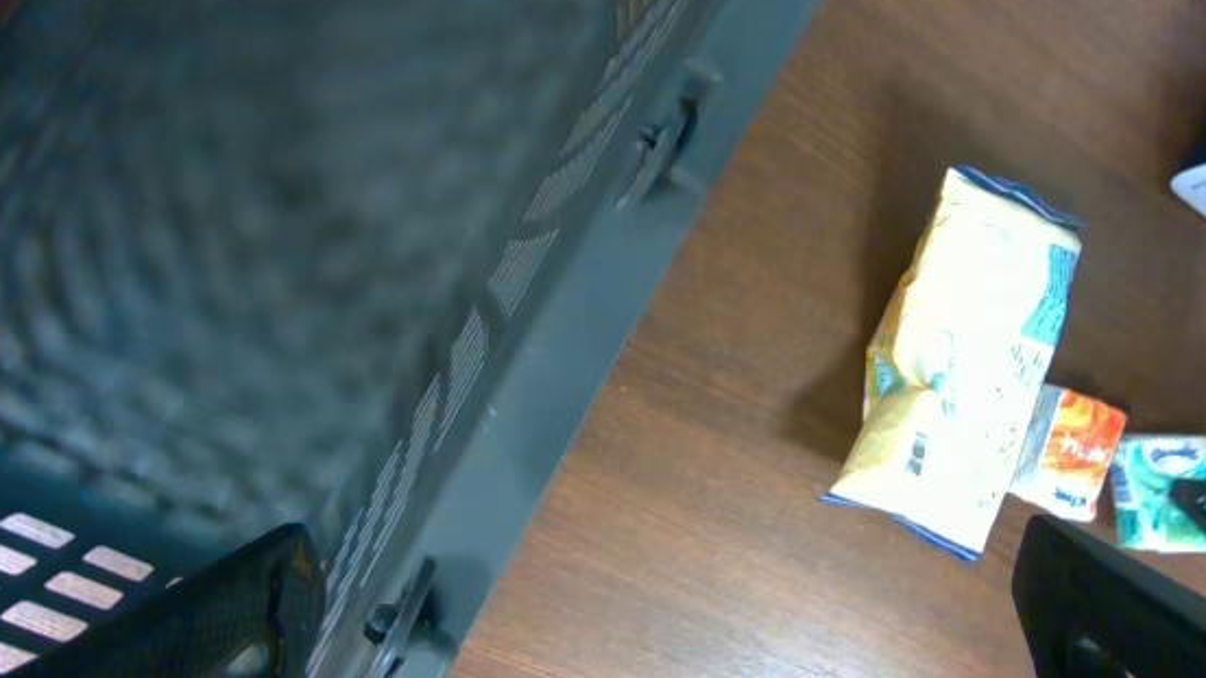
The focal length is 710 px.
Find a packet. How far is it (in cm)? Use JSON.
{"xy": [960, 352], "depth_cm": 41.7}
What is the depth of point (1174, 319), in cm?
48.6
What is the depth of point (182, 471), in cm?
34.9
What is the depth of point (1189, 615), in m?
0.067
